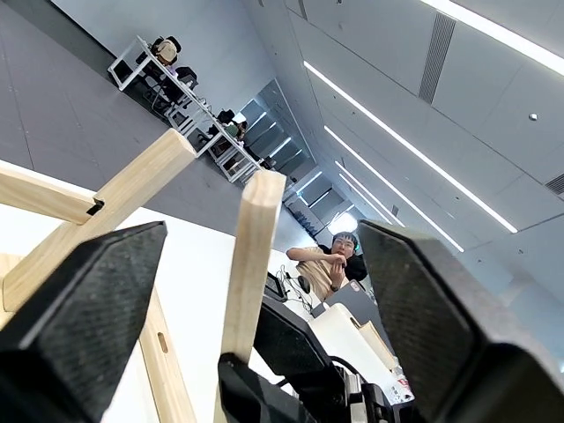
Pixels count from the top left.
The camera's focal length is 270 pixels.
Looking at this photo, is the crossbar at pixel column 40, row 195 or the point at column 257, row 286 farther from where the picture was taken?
The crossbar at pixel column 40, row 195.
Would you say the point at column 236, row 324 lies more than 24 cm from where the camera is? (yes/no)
No.
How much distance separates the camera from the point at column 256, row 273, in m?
0.10 m.
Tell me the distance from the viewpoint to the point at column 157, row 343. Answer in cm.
33 cm.
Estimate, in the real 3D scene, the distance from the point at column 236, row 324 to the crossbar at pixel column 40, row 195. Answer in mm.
181 mm.
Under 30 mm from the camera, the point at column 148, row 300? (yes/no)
No.
